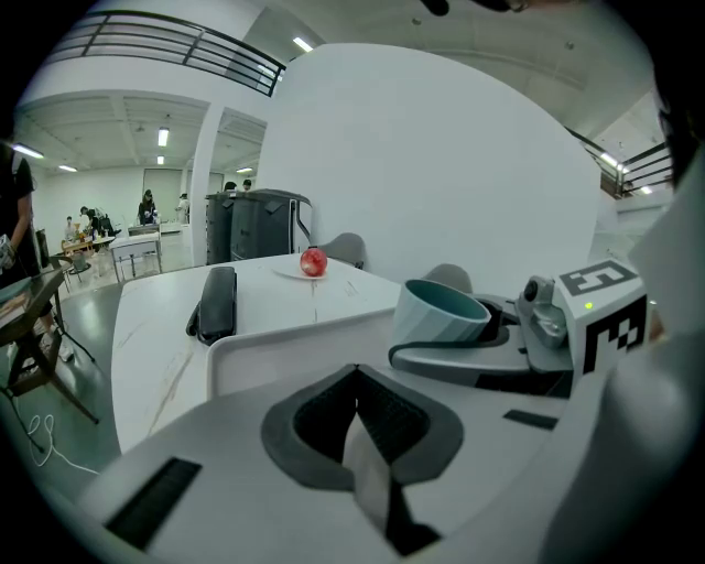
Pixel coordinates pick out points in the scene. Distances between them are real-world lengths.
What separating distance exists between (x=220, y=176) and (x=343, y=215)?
5893 mm

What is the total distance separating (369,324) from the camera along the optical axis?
0.942 ft

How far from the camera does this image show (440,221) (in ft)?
3.750

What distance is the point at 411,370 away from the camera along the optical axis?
3.97 inches

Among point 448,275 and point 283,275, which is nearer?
point 283,275

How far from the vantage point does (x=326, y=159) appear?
4.864 ft

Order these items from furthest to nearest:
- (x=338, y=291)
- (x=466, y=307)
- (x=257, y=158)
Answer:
(x=257, y=158) > (x=338, y=291) > (x=466, y=307)

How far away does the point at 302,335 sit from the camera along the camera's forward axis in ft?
0.717

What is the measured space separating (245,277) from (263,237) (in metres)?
0.964

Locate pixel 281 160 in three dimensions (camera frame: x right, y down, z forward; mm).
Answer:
(-941, -1605, 1787)

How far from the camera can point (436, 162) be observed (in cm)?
103.7

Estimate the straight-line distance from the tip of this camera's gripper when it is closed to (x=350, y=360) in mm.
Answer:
108

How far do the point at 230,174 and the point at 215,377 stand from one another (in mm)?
7113

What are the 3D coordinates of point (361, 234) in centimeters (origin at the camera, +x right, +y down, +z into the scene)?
(7.6, -44.5, 148.1)

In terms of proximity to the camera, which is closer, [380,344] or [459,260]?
[380,344]

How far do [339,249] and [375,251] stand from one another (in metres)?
0.326

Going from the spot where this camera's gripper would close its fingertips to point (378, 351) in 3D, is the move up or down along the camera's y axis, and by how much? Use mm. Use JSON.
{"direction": "down", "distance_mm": 48}

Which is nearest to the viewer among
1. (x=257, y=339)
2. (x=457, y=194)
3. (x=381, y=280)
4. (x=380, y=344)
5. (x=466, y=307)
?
(x=466, y=307)

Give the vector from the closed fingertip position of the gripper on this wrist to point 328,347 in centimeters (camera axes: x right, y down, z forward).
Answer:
(-4.2, 3.5, 10.7)

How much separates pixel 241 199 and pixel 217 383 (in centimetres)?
147.5

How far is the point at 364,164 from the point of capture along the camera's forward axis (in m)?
1.316

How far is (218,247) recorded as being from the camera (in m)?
1.558

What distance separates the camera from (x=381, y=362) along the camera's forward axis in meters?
0.212

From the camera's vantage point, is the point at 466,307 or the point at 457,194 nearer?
the point at 466,307

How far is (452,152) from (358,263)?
1152mm

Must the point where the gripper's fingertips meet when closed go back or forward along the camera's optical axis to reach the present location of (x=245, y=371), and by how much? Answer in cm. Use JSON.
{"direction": "forward", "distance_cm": 3.6}

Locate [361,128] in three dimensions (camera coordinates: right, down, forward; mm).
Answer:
(79, -1455, 1230)
